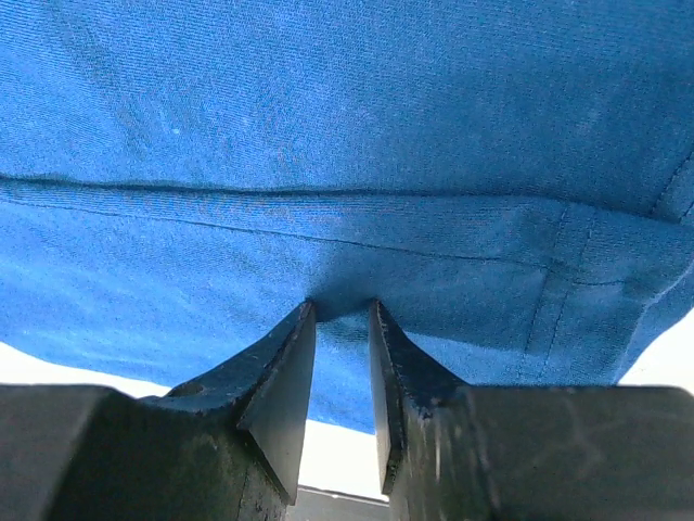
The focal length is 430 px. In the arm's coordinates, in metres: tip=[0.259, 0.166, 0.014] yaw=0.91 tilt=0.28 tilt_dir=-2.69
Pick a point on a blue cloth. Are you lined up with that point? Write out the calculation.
Blue cloth: pixel (475, 165)
Where the gripper would land: (340, 310)
Error right in the image ≈ 0.035 m
Error up in the image ≈ 0.060 m
Image right, in the arm's axes = (cos(yaw), sin(yaw)) = (cos(0.91), sin(0.91)) = (0.614, 0.790)
Image up, in the arm's axes = (-sin(yaw), cos(yaw)) = (-0.790, 0.614)
Move = error right × image right + error up × image up = 0.035 × (0.614, 0.790) + 0.060 × (-0.790, 0.614) = (-0.026, 0.064) m
Target = tip + move = (0.259, 0.166) + (-0.026, 0.064) = (0.233, 0.230) m
Length of the move = √((-0.026)² + 0.064²) = 0.069 m
Lined up (within 0.02 m)? 0.069 ≥ 0.02, so no
